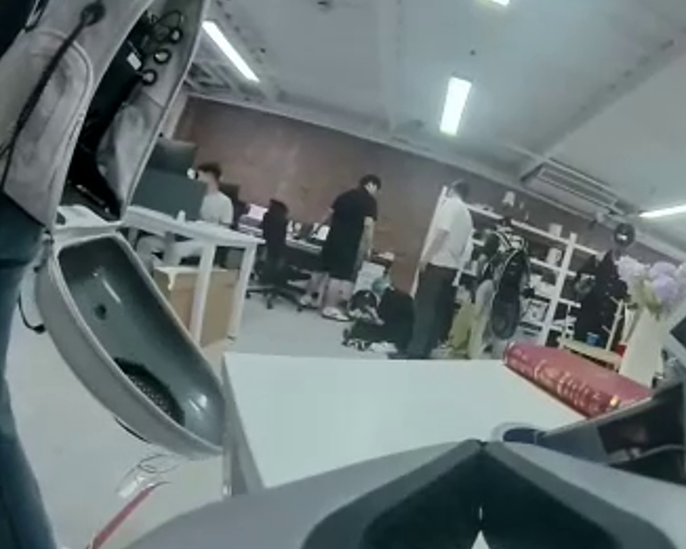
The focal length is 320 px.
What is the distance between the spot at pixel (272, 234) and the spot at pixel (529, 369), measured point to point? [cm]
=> 336.2 centimetres.
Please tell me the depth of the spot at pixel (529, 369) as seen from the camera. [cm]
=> 46.7 centimetres.
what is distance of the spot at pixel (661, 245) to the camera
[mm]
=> 3269 millimetres.
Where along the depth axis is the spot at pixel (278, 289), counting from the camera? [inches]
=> 157.8 inches.
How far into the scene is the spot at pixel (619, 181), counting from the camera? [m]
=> 3.101 metres.
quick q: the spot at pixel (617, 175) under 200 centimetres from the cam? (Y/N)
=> N.
